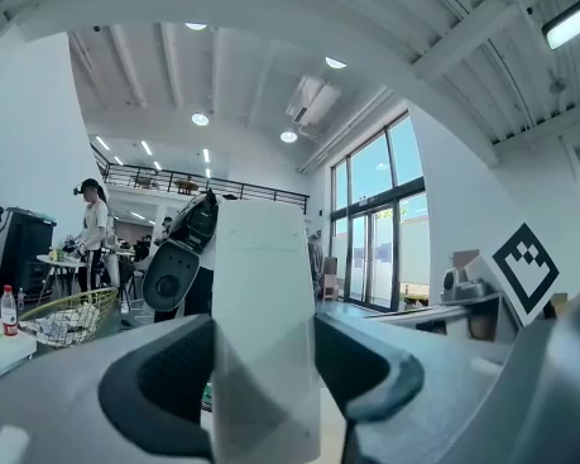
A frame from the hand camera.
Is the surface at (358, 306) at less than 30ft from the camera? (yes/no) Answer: Yes.
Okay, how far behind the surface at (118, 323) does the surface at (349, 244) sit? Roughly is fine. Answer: Depth difference is 12ft.
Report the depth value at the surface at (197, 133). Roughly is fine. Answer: Roughly 18ft from the viewpoint.
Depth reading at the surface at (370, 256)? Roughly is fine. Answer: About 15ft from the camera.
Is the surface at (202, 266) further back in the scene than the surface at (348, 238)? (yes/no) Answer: No.
